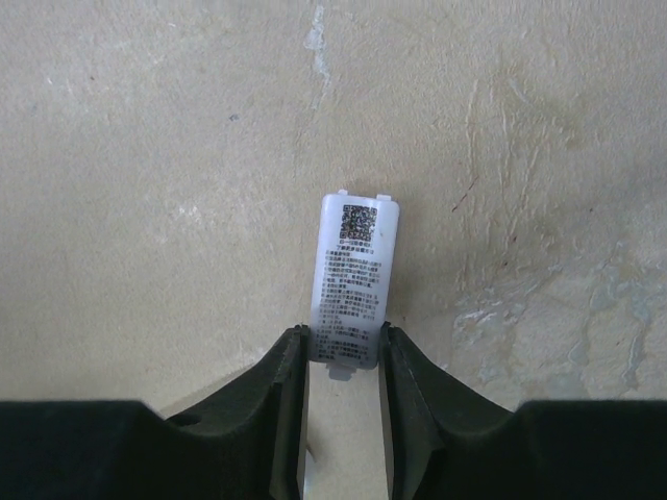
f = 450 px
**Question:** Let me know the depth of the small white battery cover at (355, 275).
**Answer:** About 142 millimeters from the camera.

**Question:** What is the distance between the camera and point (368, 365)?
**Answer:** Roughly 145 millimeters from the viewpoint.

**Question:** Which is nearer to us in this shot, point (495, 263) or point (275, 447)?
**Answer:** That would be point (275, 447).

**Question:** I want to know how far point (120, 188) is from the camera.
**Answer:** 164 millimeters from the camera.

